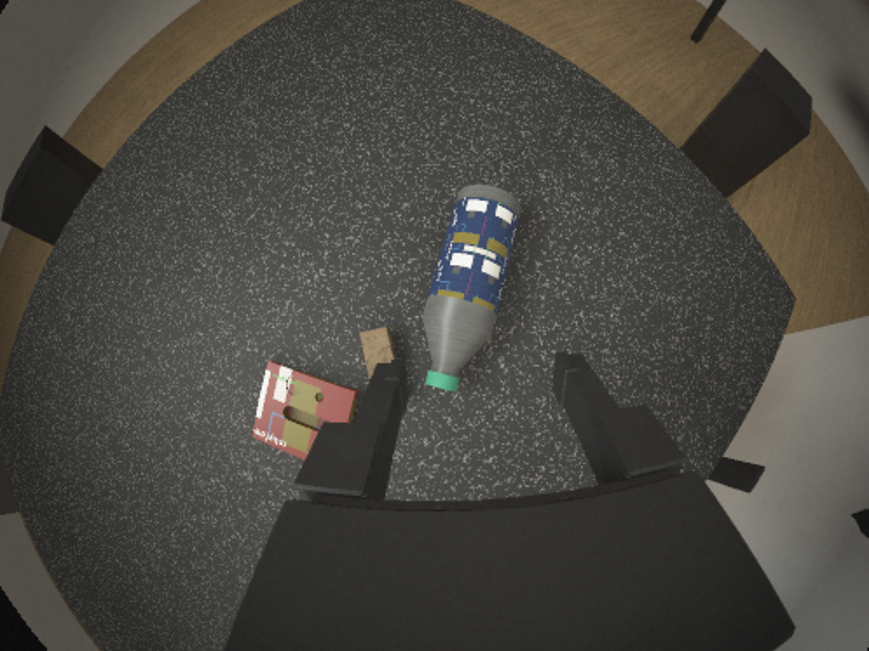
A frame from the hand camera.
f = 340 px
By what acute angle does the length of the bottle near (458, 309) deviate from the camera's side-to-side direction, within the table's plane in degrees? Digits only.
75
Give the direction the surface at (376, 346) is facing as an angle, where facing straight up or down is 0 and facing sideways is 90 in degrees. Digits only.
0
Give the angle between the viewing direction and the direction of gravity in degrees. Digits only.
8
